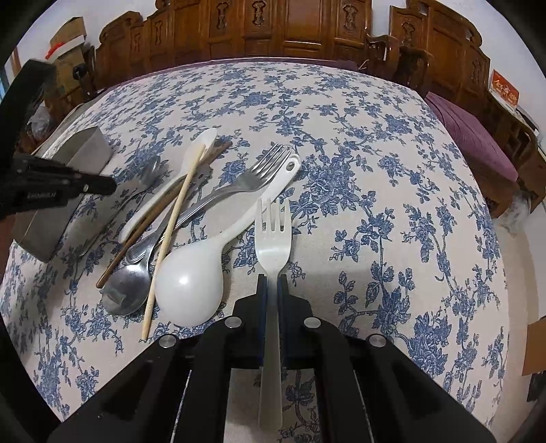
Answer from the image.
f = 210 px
* **more distant: the surface at (444, 296) or the surface at (108, 229):** The surface at (108, 229).
* **the surface at (185, 237) depth:** 16.4 centimeters.
* **estimated 3D distance, the surface at (185, 237) to the surface at (444, 296):** 22.7 centimeters.
